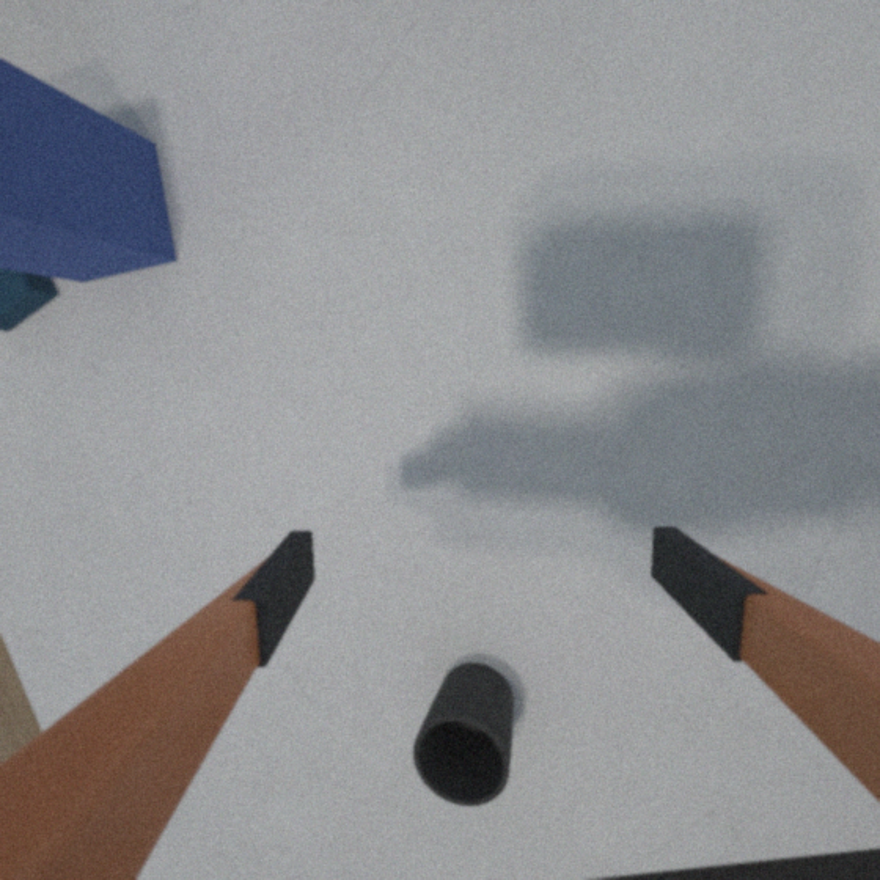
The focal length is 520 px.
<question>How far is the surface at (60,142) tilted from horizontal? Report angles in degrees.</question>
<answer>90</answer>
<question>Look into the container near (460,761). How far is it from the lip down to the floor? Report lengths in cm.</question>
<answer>3.1</answer>
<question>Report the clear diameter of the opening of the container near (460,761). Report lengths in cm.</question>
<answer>2.8</answer>
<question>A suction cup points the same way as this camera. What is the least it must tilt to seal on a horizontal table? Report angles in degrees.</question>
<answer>15</answer>
